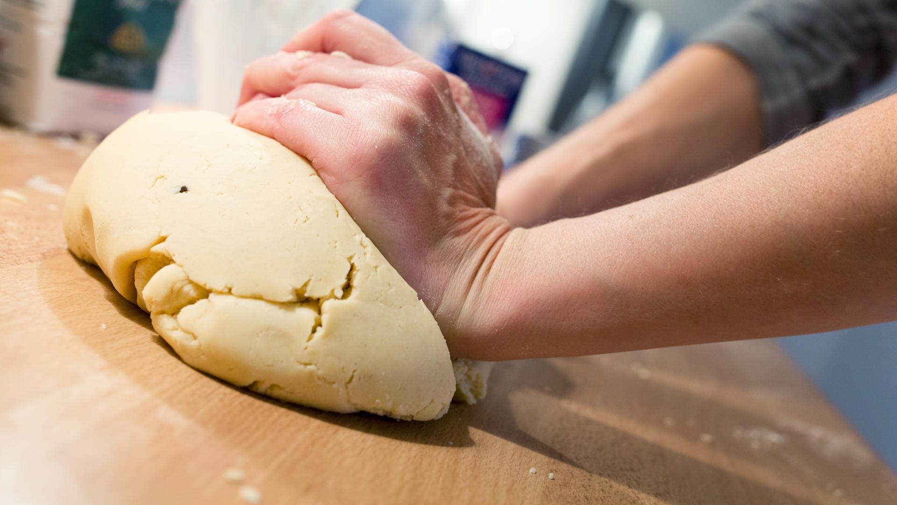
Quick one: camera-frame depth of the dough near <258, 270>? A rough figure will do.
30 centimetres.
